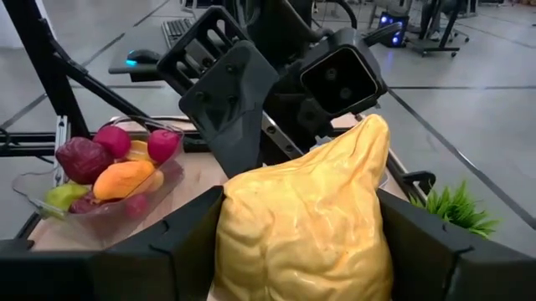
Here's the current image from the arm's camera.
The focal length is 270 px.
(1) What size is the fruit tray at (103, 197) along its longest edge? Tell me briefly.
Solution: From one end to the other, the fruit tray at (103, 197) is roughly 263 millimeters.
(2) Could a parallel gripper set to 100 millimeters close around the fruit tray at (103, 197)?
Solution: no
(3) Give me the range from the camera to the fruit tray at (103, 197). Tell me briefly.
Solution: The z-distance from the camera to the fruit tray at (103, 197) is 421 millimeters.
